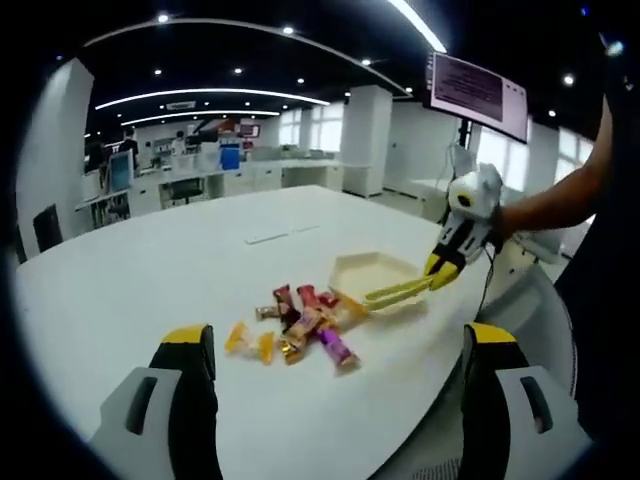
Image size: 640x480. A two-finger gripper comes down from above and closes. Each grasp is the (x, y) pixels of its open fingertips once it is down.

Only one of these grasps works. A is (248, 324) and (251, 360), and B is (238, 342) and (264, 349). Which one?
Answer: A

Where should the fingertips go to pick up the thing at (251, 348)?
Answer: [[246, 324], [256, 362]]

